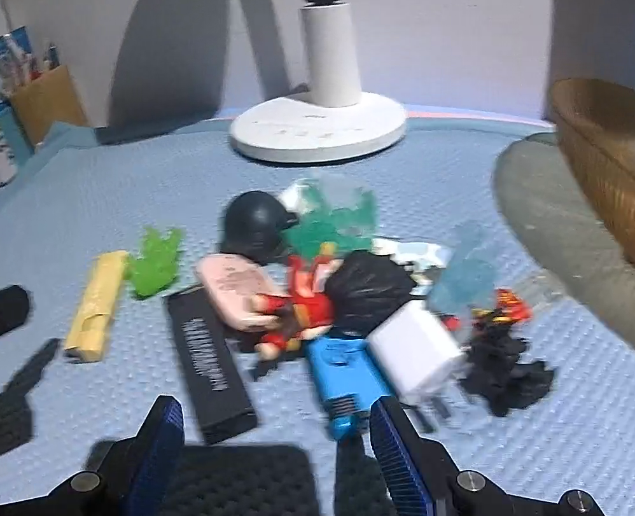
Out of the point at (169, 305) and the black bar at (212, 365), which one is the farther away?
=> the point at (169, 305)
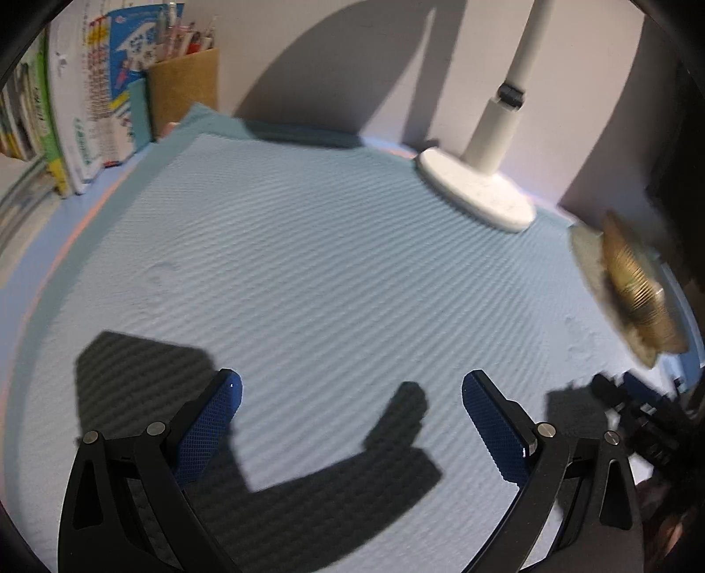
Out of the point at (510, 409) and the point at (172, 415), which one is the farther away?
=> the point at (172, 415)
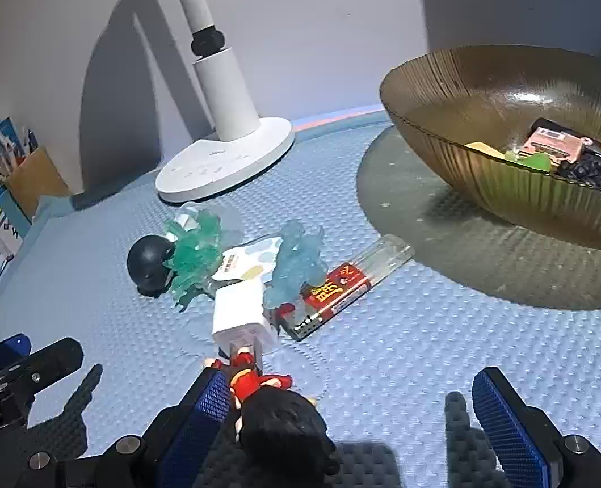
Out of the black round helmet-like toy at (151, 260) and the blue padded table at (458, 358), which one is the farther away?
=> the black round helmet-like toy
